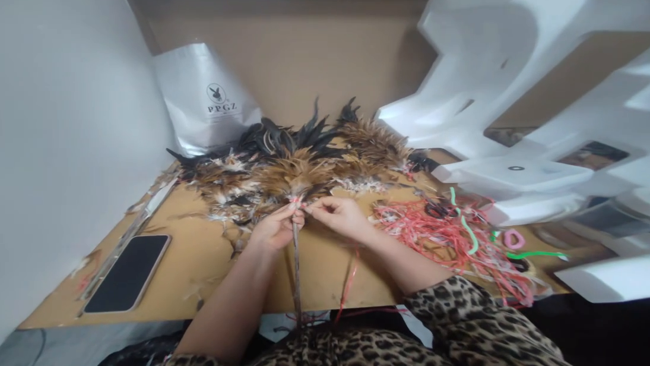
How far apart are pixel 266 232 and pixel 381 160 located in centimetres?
46.5

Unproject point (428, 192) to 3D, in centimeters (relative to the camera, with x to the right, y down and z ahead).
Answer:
(26.9, 3.5, 54.6)

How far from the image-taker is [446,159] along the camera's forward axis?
70.8 cm

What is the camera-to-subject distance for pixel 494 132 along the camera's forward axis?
29.20 inches

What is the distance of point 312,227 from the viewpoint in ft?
1.325

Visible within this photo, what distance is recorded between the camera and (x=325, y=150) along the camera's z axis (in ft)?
1.181

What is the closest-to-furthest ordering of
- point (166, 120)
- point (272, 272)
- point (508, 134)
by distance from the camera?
point (272, 272)
point (166, 120)
point (508, 134)

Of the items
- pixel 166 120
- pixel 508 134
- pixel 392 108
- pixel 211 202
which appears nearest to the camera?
pixel 211 202

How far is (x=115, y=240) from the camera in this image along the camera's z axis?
32.6 centimetres

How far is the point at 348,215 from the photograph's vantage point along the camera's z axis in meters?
0.290

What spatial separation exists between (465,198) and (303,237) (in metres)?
0.441

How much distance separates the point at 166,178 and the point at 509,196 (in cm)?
84.7

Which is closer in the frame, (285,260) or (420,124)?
(285,260)

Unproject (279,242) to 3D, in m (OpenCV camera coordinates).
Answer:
(-0.075, 0.128, 0.294)

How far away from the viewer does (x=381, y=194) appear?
52.6 centimetres

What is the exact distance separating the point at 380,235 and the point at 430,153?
1.874 feet

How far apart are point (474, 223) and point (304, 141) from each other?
1.473ft

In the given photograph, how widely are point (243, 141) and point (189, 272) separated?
0.469 metres

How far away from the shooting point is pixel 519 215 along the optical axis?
17.11 inches

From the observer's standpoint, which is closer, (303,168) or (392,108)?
(303,168)

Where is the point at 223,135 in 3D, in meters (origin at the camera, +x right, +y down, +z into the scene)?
(-0.315, -0.197, 0.549)

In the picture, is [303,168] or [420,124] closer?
[303,168]

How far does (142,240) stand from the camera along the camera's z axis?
351 mm
